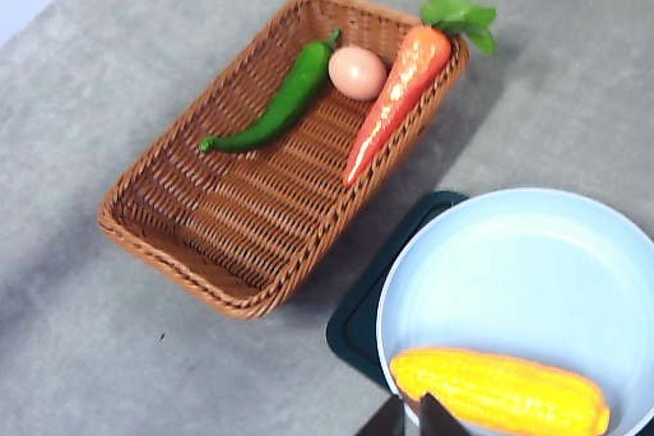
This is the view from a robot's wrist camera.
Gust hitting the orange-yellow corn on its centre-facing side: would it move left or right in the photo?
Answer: Right
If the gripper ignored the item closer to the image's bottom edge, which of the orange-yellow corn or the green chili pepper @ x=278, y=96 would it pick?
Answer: The green chili pepper
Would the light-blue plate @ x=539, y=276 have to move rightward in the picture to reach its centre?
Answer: No
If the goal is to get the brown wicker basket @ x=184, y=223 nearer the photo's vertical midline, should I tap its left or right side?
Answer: Left
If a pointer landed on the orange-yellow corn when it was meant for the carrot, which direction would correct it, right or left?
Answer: Left
